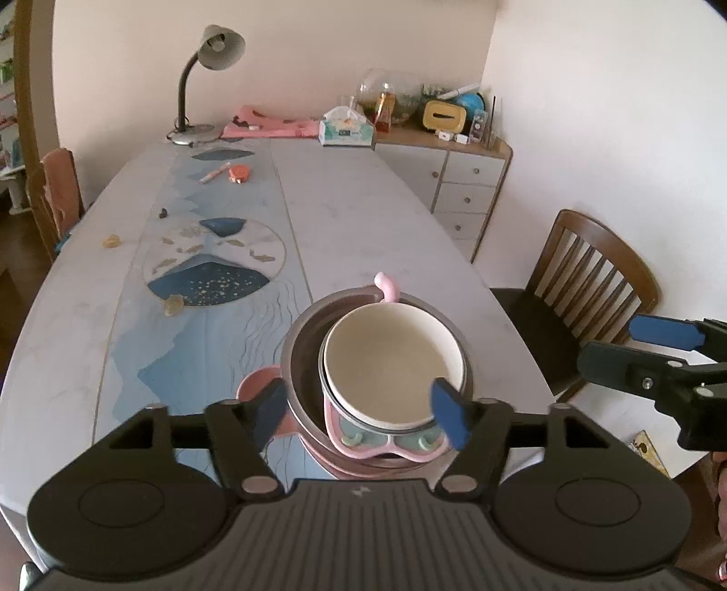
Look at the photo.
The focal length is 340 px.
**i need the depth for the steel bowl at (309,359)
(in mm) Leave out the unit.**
307

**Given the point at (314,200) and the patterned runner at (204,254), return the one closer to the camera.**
patterned runner at (204,254)

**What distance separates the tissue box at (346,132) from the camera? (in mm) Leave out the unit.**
985

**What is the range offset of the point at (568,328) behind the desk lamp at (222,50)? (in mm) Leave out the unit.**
283

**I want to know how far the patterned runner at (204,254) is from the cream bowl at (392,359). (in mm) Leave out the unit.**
401

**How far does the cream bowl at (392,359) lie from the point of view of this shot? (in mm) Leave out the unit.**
275

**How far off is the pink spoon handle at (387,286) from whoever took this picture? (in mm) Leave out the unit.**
333

